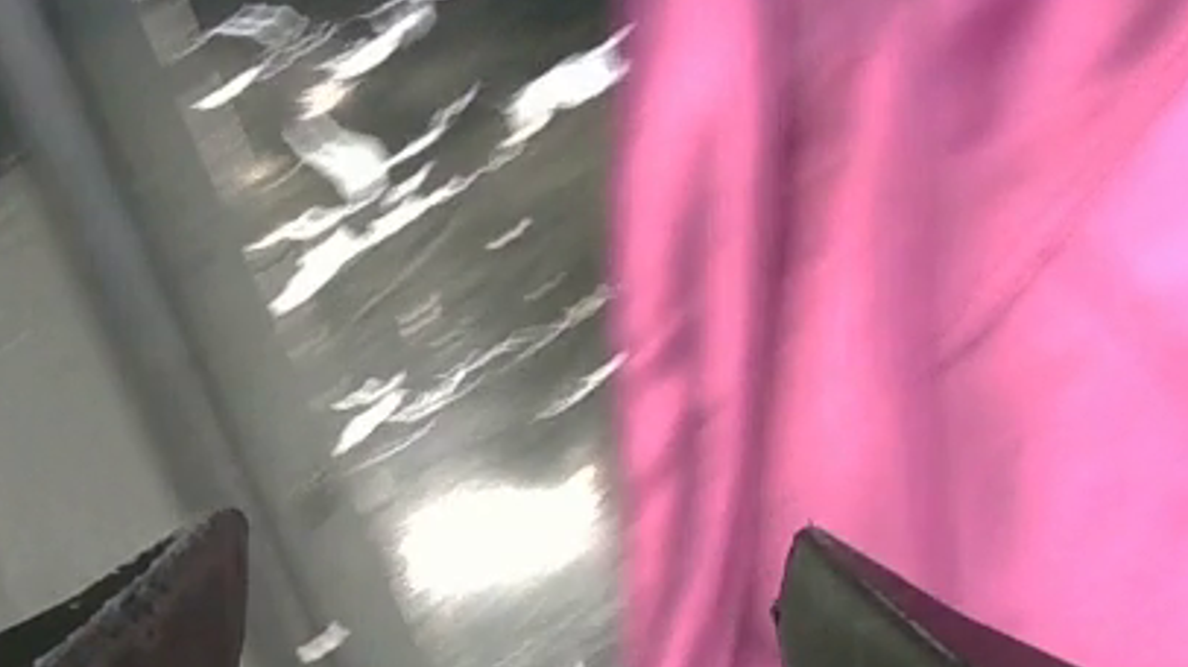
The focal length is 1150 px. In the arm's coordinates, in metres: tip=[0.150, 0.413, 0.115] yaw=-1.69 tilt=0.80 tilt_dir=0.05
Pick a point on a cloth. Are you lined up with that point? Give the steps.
Cloth: at (1022, 215)
Going straight down, the gripper lands at: (586, 450)
Gap right in the picture ≈ 0.088 m
Gap up in the picture ≈ 0.049 m
Picture right, in the arm's axes = (cos(yaw), sin(yaw)) = (cos(-1.69), sin(-1.69)) = (-0.119, -0.993)
Picture up, in the arm's axes = (-sin(yaw), cos(yaw)) = (0.993, -0.119)
Move = gap right × picture right + gap up × picture up = 0.088 × (-0.119, -0.993) + 0.049 × (0.993, -0.119) = (0.038, -0.093) m
New position = tip + move = (0.150, 0.413) + (0.038, -0.093) = (0.188, 0.320) m
Distance to move = √(0.038² + (-0.093)²) = 0.100 m
Lined up (within 0.02 m)? 0.100 ≥ 0.02, so no
